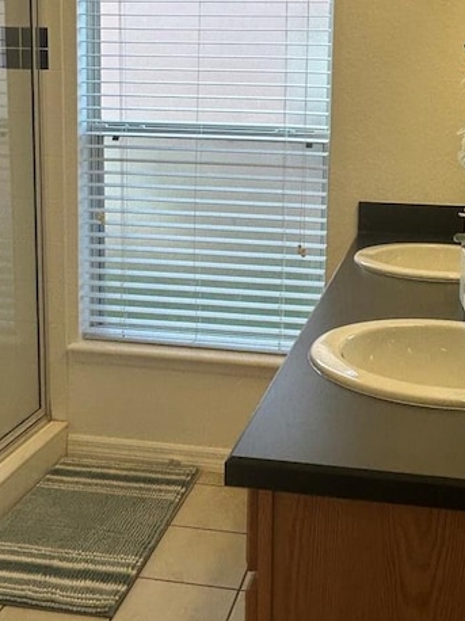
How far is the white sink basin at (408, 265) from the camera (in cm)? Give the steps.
Edges: (353, 258), (464, 264)
Real size ≈ 32.3 cm
Size in the image = √((464 - 353)² + (264 - 258)²) = 111 px
Focal length ≈ 850 px
Distance from the camera = focal length · real size / size in the image = 850 · 32.3 / 111 = 247.3 cm
